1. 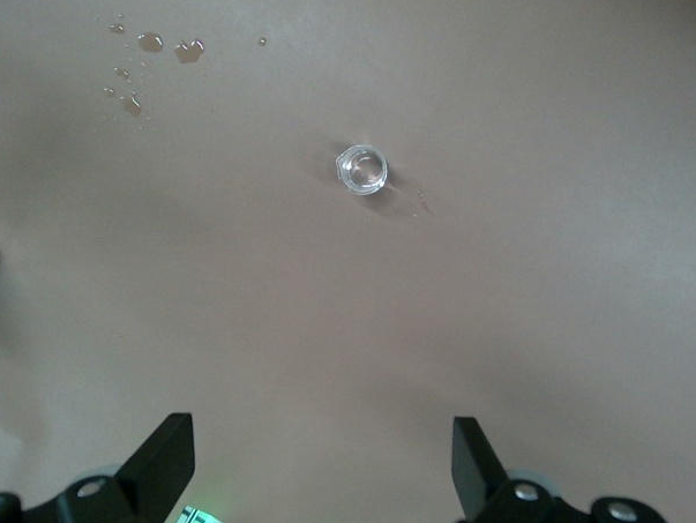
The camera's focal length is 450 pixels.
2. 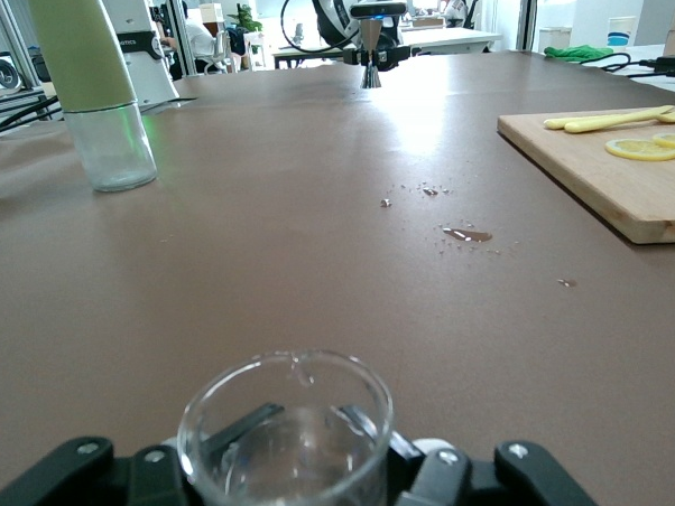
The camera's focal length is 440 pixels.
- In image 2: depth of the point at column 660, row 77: 82.4 cm.
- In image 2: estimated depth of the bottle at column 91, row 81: 41.7 cm.
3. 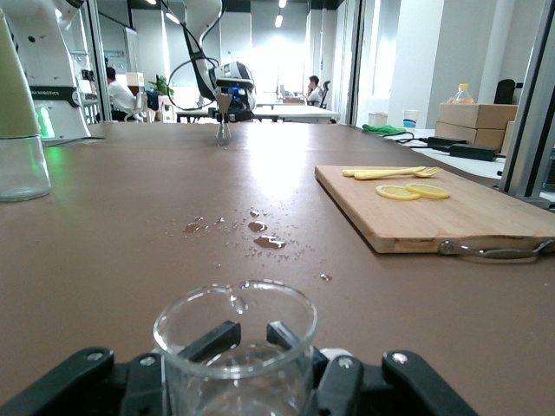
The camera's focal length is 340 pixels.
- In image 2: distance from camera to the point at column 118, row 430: 18.0 cm.
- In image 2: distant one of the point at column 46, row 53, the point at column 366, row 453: The point at column 46, row 53.
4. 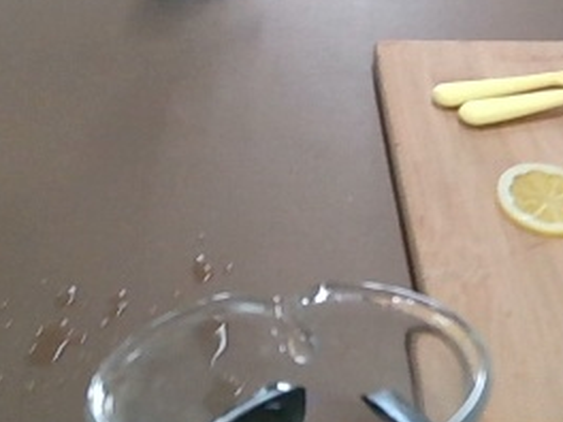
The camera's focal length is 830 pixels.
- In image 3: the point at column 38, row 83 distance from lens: 85.6 cm.
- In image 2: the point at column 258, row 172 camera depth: 47.9 cm.
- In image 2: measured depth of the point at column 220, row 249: 32.3 cm.
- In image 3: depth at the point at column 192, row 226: 37.8 cm.
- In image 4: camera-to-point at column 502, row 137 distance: 50.8 cm.
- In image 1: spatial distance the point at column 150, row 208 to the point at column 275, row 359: 23.7 cm.
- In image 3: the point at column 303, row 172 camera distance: 65.0 cm.
